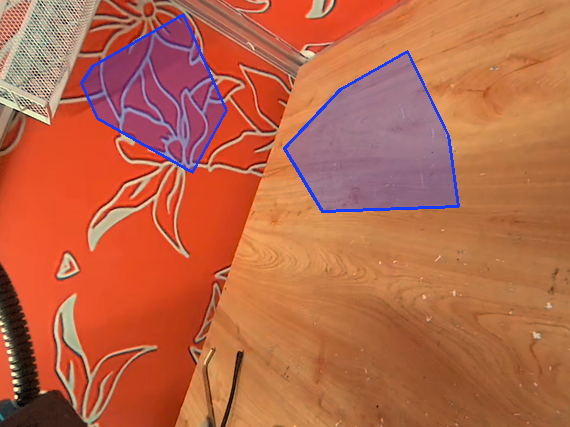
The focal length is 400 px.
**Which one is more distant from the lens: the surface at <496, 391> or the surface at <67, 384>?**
the surface at <67, 384>

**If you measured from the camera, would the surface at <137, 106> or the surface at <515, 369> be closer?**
the surface at <515, 369>

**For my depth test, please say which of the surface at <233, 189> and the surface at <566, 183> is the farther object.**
the surface at <233, 189>

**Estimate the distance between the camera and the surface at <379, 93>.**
0.507 m

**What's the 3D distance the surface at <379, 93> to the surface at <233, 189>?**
0.349 m

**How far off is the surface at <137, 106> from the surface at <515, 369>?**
0.636 m

